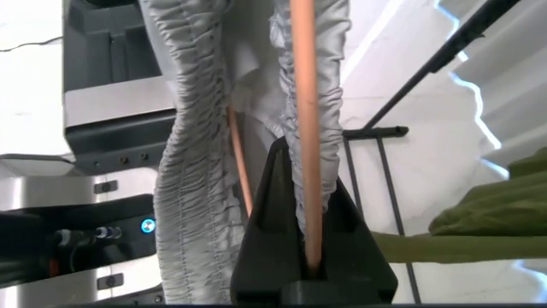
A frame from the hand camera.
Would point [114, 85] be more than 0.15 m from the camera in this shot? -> Yes
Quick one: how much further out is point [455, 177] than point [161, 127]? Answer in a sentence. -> Subtracting the depth of point [161, 127] from that of point [455, 177] gives 0.780 m.
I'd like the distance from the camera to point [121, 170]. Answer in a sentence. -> The distance between the camera and point [121, 170] comes out to 0.349 m.
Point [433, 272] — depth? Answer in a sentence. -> Relative to the camera, point [433, 272] sits at a depth of 1.011 m.
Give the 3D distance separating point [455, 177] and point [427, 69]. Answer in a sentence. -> In the real scene, point [455, 177] and point [427, 69] are separated by 0.655 m, point to point.
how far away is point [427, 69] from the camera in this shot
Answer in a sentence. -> From the lens, point [427, 69] is about 0.699 m away.
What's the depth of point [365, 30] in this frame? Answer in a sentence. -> The distance from the camera to point [365, 30] is 1.318 m.
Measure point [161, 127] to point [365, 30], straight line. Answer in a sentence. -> The direct distance between point [161, 127] and point [365, 30] works out to 1.264 m.
